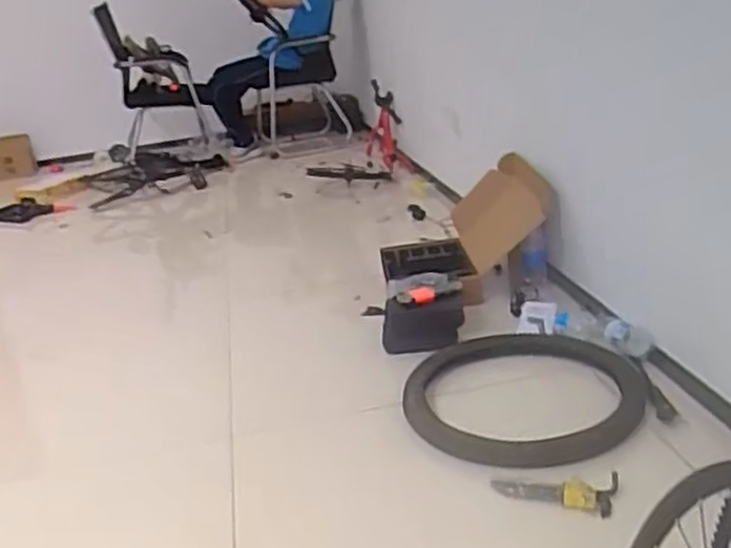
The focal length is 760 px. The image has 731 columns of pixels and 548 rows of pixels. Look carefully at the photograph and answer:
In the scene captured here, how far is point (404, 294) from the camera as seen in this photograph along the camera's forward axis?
72.80 inches

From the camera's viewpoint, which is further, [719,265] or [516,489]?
[719,265]

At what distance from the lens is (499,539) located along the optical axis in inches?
49.69

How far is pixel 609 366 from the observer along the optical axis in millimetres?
1620

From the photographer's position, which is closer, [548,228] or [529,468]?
[529,468]

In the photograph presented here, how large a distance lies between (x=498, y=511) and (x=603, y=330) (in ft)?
1.928

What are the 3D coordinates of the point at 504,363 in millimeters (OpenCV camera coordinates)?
(318, 205, 1727)

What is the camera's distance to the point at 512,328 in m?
1.897

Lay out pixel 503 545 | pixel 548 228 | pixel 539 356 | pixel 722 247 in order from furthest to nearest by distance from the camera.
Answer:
1. pixel 722 247
2. pixel 548 228
3. pixel 539 356
4. pixel 503 545

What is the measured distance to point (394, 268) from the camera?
2.321 m

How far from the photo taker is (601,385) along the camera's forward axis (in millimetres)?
1557

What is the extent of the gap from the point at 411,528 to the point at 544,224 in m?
1.038

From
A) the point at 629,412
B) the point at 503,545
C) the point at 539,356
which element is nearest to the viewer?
the point at 503,545

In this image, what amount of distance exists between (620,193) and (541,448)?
4.416ft

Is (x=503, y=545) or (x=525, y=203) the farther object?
(x=525, y=203)

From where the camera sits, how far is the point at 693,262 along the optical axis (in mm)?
2533

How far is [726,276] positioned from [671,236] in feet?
0.699

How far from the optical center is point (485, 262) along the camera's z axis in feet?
7.421

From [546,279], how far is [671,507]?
55.22 inches

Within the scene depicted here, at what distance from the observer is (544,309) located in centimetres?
180.6

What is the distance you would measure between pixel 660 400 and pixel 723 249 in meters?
1.120

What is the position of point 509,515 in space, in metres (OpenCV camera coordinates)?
(0.244, 0.409, 1.279)

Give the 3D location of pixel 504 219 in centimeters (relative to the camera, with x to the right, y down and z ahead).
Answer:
(40.8, -15.8, 221.6)
